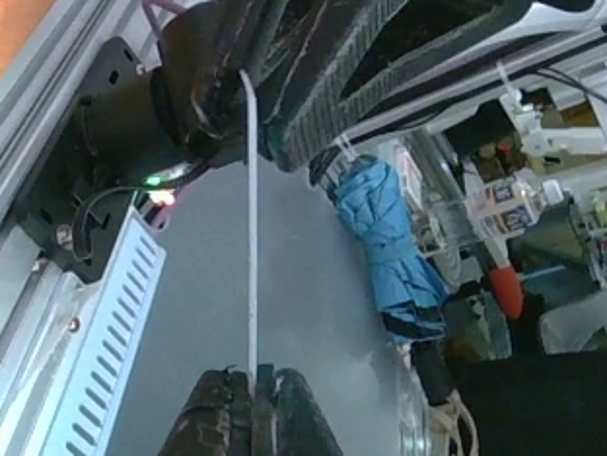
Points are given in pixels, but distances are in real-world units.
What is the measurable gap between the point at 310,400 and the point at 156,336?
419 mm

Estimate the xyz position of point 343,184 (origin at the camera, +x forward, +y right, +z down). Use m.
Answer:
(0.847, 0.043, -0.050)

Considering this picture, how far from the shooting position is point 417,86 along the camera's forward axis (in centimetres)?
80.8

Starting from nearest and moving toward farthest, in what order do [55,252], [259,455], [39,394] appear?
[259,455]
[39,394]
[55,252]

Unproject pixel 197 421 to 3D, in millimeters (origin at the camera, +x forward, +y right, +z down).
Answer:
(79, -11, 19)

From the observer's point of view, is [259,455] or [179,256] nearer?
[259,455]

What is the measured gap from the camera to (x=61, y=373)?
403mm

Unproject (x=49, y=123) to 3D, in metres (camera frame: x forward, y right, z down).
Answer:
(0.455, -0.157, -0.064)

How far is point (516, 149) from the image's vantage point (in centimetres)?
143.4

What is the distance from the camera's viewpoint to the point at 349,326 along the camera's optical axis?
0.781m

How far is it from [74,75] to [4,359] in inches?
8.07

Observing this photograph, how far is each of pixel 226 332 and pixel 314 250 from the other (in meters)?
0.211

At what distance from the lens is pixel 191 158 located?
1.489 ft

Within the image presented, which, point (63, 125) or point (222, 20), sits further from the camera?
point (63, 125)

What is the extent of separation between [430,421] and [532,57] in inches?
16.78

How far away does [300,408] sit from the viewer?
0.083 meters

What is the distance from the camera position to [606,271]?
11.312 ft

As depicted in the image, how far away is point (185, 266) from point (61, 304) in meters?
0.137

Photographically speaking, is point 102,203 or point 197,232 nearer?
point 102,203

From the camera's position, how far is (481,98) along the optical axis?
0.792m

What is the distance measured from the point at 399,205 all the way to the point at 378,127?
89mm

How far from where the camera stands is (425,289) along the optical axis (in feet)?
2.813

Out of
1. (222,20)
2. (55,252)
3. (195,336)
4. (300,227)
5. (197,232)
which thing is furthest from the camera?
(300,227)
